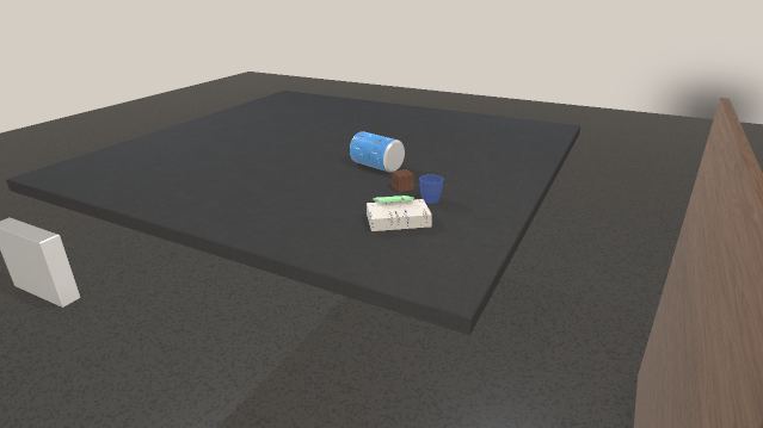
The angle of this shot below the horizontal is 26°.
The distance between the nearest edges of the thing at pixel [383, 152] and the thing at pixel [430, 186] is 5 inches.
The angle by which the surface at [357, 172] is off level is 0°.
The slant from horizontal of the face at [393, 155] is 89°.
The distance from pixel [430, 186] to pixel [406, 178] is 3 inches.
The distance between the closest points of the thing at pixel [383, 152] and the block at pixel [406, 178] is 2 inches.
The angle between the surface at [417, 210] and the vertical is 88°.
